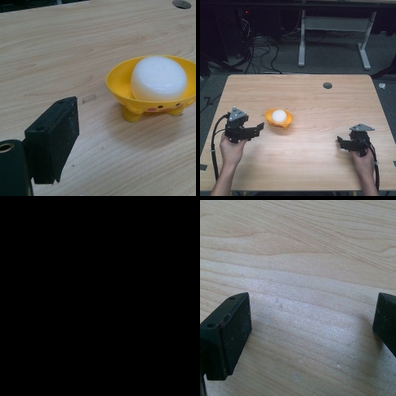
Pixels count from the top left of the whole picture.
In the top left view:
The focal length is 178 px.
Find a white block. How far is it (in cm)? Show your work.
Position in the image: (159, 79)
Opposite edges: (131, 78), (187, 78)
Size in the image = 187 - 131 = 56 px
Physical size ≈ 6.5 cm
Distance from the camera = focal length * physical size / size in the image = 178 * 6.5 / 56 = 20.7 cm
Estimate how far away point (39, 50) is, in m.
0.30
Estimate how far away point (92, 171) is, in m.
0.20
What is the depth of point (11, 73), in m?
0.27
